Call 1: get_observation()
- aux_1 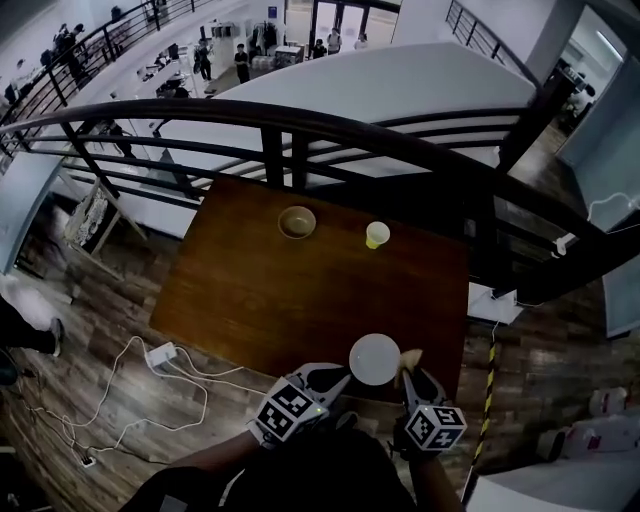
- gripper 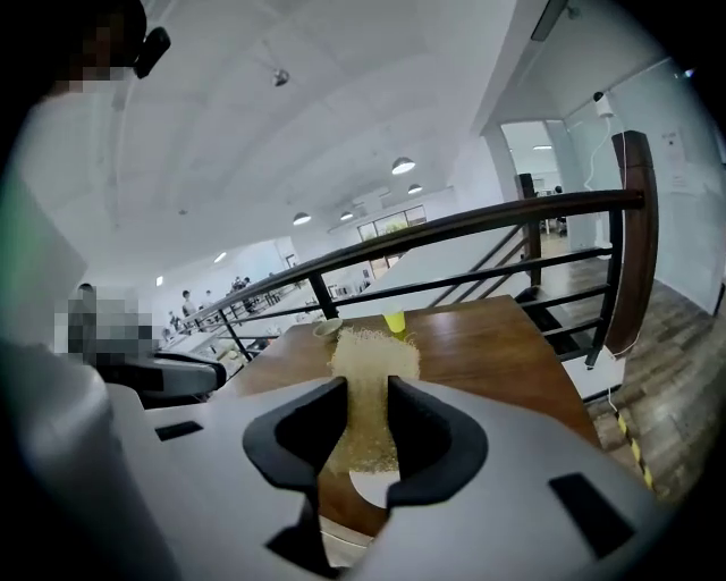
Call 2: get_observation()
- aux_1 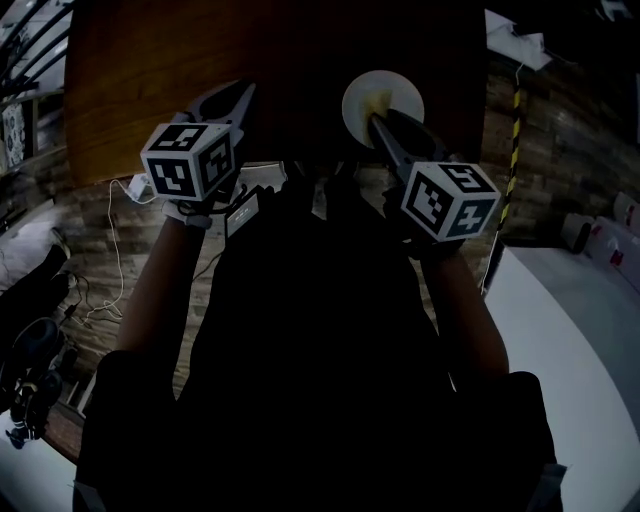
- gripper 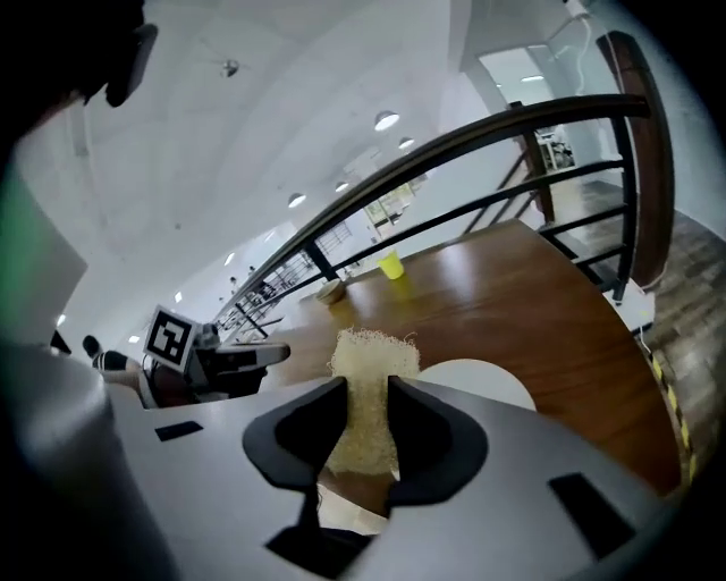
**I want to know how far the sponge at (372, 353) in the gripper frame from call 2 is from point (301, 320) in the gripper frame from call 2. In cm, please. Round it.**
59 cm or so.

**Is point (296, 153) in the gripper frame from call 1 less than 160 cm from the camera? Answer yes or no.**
No

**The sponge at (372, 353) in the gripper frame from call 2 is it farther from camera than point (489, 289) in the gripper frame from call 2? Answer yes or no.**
No

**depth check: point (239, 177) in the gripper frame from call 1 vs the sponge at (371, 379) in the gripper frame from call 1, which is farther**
That would be point (239, 177) in the gripper frame from call 1.

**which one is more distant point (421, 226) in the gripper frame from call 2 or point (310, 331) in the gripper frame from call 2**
I think point (421, 226) in the gripper frame from call 2.

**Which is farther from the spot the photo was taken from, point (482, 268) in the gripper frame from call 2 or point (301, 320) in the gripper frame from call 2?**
Point (301, 320) in the gripper frame from call 2 is further.

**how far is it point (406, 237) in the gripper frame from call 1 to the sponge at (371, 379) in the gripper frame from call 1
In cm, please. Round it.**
Roughly 62 cm.

